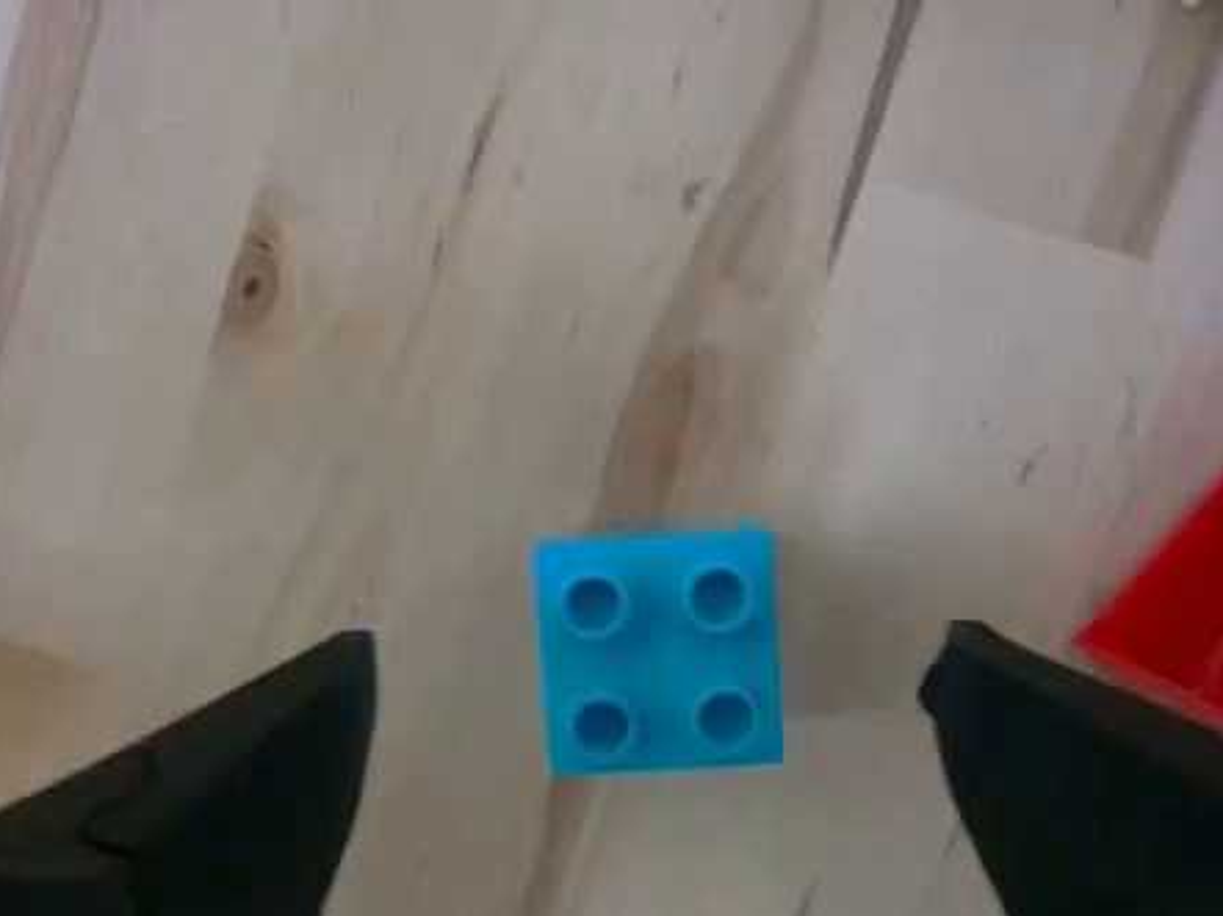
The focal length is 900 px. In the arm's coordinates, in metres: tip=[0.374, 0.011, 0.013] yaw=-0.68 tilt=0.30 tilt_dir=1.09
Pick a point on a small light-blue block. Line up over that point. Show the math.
Small light-blue block: at (657, 646)
Going straight down, the gripper lands at: (650, 647)
Offset right in the image: about 0.001 m
Offset up in the image: about 0.000 m
Image right, in the arm's axes = (cos(yaw), sin(yaw)) = (cos(-0.68), sin(-0.68)) = (0.778, -0.629)
Image up, in the arm's axes = (-sin(yaw), cos(yaw)) = (0.629, 0.778)
Move = offset right * image right + offset up * image up = 0.001 * (0.778, -0.629) + 0.000 * (0.629, 0.778) = (0.001, -0.001) m
New position = tip + move = (0.374, 0.011) + (0.001, -0.001) = (0.375, 0.010) m
Length of the move = sqrt(0.001^2 + (-0.001)^2) = 0.001 m
Already lined up (within 0.02 m)? 0.001 < 0.02, so yes
